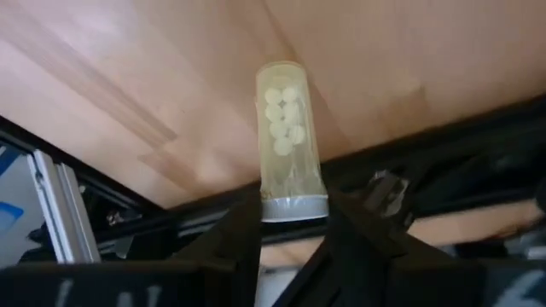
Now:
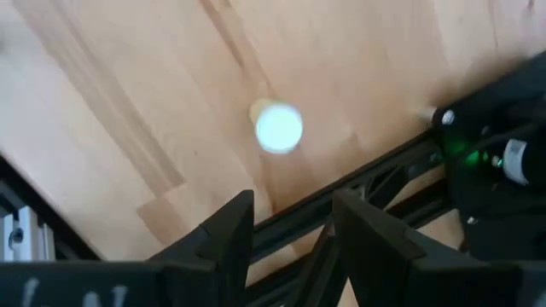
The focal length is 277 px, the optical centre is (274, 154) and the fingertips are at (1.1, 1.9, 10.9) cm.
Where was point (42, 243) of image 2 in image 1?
[64, 181]
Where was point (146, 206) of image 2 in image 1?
[148, 156]
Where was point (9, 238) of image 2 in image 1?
[35, 176]
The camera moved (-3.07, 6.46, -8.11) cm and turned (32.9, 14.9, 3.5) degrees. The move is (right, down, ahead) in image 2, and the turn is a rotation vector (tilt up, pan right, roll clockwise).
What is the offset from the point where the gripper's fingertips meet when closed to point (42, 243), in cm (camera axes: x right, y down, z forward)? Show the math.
Match in image 1: (64, 181)
Lens distortion: small
Corrected for the turn = (64, 181) rotated by (-32.9, -14.9, -3.5) degrees = (-194, 458)
Shift in x = -194 − 42 = -236 px
Pixels from centre = -194 − 274 = -468 px
Depth = (focal length × move right − pixels from centre × move ahead) ÷ shift = (277 × (-3.07) − (-468) × (-8.11)) ÷ (-236) = (-850.39 − 3795.48) ÷ (-236) = -4645.87 ÷ (-236) = 19.7 cm
Right of the camera ≈ -16.7 cm
Down from the camera ≈ 6.4 cm
From the fingertips = (right, down, depth) − fingertips = (-16.7, 6.4, 19.7) − (1.1, 1.9, 10.9) = (-17.8, 4.5, 8.8) cm
If I closed now, would that point be between the fingertips? no
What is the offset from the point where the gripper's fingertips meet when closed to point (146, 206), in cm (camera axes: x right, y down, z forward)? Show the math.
Match in image 1: (148, 156)
Lens distortion: small
Corrected for the turn = (148, 156) rotated by (-32.9, -14.9, -3.5) degrees = (6, 374)
Shift in y = 374 − 206 = 168 px
Pixels from centre = 374 − 154 = 220 px
Depth = (focal length × move down − pixels from centre × move ahead) ÷ shift = (277 × 6.46 − 220 × (-8.11)) ÷ 168 = (1789.42 − (-1784.2)) ÷ 168 = 3573.62 ÷ 168 = 21.3 cm
Right of the camera = (x − centre x) × depth ÷ focal length = (146 − 274) × 21.3 ÷ 277 = -9.8 cm
Down from the camera = (y − centre y) × depth ÷ focal length = (206 − 154) × 21.3 ÷ 277 = 4.0 cm
From the fingertips = (right, down, depth) − fingertips = (-9.8, 4.0, 21.3) − (1.1, 1.9, 10.9) = (-10.9, 2.1, 10.4) cm
If I closed now, would that point be between the fingertips? no
